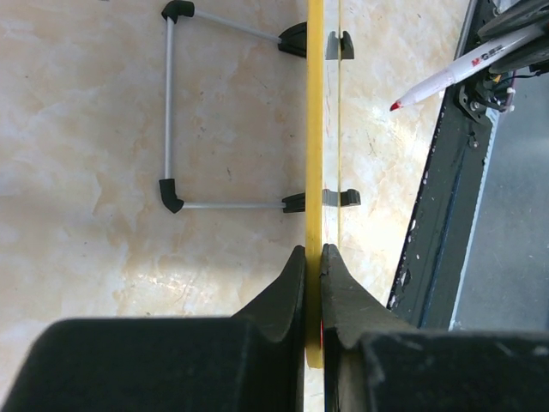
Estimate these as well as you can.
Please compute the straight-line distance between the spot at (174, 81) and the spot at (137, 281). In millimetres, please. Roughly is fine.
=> 150
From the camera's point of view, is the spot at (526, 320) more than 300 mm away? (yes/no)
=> Yes
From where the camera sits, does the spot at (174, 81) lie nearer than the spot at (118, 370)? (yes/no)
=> No
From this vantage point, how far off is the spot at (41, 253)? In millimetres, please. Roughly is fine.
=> 244
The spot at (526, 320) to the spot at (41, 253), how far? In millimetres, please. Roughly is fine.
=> 682
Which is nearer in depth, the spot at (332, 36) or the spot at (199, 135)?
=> spot at (199, 135)
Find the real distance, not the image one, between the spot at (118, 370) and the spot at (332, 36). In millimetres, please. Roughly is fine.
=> 391
